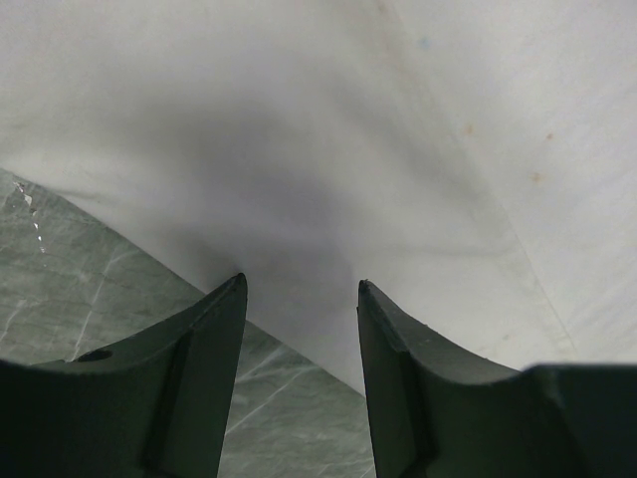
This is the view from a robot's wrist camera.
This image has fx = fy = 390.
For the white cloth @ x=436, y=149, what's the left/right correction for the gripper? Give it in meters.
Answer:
right by 0.055 meters
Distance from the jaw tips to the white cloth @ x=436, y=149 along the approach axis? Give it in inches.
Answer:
approx. 2.0 inches
